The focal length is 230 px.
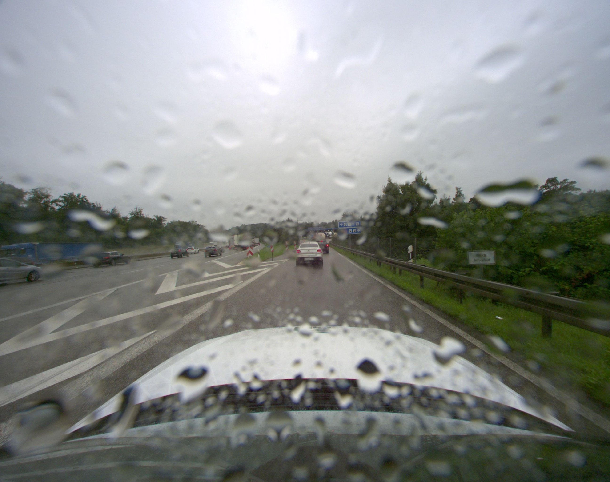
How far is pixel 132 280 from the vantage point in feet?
36.3

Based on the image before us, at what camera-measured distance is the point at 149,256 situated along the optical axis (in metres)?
39.8

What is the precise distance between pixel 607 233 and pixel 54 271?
35801 millimetres

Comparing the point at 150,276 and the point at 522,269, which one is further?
the point at 150,276

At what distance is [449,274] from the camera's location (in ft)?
17.8

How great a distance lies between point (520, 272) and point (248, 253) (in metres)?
17.1

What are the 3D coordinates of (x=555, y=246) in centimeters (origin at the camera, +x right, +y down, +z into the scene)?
(562, 15, 521)

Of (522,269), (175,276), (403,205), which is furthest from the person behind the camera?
(403,205)

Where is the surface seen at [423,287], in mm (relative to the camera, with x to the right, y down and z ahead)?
(3795, 1551, 7569)

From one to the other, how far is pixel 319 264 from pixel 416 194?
10767mm

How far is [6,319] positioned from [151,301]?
113 inches

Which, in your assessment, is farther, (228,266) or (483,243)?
(228,266)

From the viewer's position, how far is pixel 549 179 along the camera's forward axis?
68008mm

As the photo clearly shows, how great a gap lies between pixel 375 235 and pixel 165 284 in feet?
52.8

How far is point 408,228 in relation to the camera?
19496mm

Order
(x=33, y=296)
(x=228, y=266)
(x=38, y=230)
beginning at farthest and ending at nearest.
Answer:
(x=38, y=230) → (x=228, y=266) → (x=33, y=296)

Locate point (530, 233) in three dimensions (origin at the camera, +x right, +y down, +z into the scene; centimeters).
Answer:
(531, -14, 549)

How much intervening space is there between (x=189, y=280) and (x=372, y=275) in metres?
7.98

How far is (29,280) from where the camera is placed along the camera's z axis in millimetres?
13749

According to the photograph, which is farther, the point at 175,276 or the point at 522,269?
the point at 175,276

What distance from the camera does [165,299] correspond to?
638cm

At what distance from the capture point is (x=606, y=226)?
463 centimetres

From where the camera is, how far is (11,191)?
7983 centimetres
